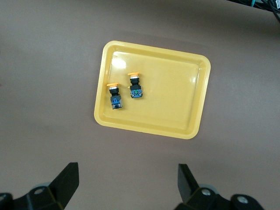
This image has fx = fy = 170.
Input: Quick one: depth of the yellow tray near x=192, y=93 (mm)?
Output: The camera is 550 mm from the yellow tray near x=192, y=93.
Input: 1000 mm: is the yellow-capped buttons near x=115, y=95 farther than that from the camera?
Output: no
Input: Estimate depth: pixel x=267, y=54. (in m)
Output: Roughly 0.536 m.
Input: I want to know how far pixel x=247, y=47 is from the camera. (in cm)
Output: It's roughly 53.5 cm from the lens.
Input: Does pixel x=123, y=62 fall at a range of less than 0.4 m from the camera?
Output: no
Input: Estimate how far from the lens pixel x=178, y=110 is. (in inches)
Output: Estimated at 21.9 in.
